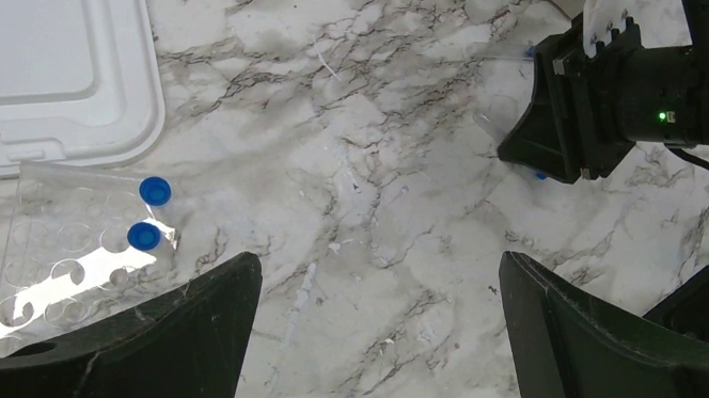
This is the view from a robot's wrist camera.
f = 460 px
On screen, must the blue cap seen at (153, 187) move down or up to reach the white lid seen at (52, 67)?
up
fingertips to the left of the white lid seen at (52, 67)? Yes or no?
no
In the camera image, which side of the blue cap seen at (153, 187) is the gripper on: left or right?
right
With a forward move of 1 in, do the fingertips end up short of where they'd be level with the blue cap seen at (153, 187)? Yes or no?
yes
